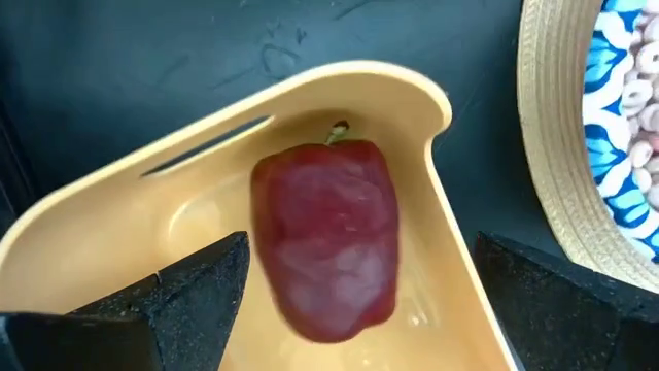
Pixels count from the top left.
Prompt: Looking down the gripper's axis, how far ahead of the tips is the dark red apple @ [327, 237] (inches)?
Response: 0.5 inches.

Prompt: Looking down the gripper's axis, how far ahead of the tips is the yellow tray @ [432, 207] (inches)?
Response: 1.1 inches.

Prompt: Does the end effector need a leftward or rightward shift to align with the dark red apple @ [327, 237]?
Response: Left.

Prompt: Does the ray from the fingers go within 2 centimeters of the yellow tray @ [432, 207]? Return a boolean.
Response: False

